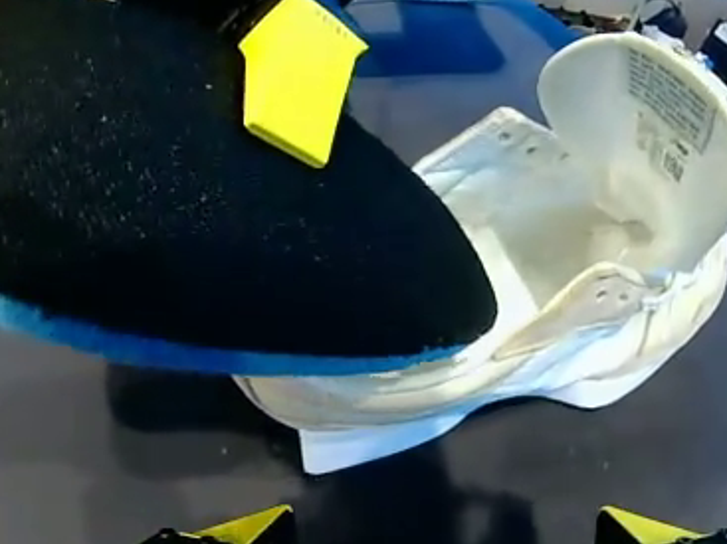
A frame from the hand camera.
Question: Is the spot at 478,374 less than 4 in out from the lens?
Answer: no

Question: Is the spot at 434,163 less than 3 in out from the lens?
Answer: no

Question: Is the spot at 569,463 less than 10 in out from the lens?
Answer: yes

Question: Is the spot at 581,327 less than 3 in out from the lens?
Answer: no

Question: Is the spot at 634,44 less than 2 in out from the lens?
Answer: no

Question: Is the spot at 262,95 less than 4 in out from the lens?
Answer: yes

